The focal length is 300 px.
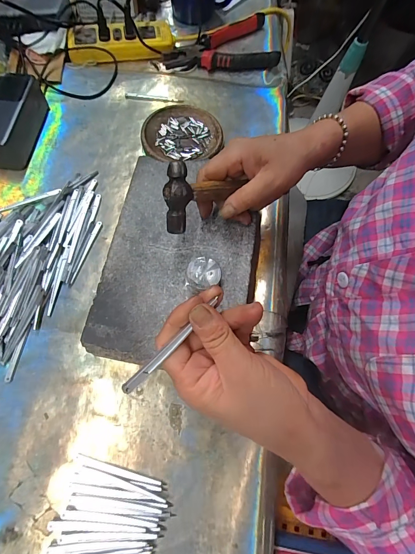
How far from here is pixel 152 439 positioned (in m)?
0.307

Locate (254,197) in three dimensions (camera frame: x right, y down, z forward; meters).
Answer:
(0.045, -0.078, 0.295)

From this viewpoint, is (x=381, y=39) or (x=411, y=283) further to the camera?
(x=381, y=39)

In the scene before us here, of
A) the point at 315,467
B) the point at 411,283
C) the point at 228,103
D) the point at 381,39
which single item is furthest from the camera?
the point at 381,39

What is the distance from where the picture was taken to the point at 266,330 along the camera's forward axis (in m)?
0.352

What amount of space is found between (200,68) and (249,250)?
38.1 cm

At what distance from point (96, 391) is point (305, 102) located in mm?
1279

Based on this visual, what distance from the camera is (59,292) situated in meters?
0.346

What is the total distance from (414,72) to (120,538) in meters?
0.558

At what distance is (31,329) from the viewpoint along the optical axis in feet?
1.075

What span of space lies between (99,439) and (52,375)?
0.085m

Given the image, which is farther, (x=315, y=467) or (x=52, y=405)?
(x=52, y=405)

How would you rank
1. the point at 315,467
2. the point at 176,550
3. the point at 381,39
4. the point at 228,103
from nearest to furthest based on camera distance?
1. the point at 315,467
2. the point at 176,550
3. the point at 228,103
4. the point at 381,39

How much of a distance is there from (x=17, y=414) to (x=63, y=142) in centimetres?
36.5

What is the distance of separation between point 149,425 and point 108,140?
0.392 metres

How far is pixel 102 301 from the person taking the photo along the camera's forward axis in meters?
0.293

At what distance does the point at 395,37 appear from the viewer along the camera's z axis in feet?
3.829

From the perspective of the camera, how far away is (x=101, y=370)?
0.325 m

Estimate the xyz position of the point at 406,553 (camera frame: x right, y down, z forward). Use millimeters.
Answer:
(139, 194, 221)

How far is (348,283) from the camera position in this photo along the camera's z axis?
0.945 ft

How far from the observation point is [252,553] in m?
0.277

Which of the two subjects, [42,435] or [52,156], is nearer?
[42,435]

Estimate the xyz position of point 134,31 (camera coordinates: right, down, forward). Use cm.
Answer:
(-12.0, -39.7, 47.4)
